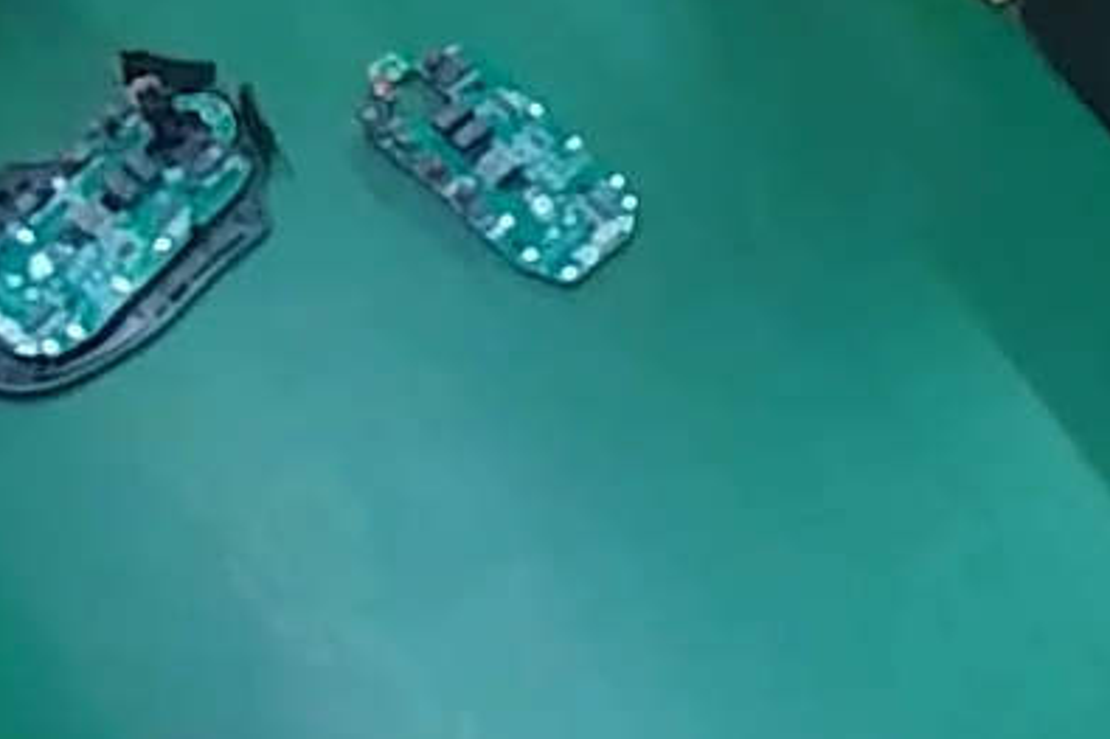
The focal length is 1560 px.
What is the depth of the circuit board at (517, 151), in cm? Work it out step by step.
Endpoints: (381, 57), (612, 259)
Real span ≈ 9.6 cm
Span in the image = √((612 − 381)² + (259 − 57)²) = 307 px
Distance = focal length × real span ÷ span in the image = 1560 × 9.6 ÷ 307 = 48.8 cm
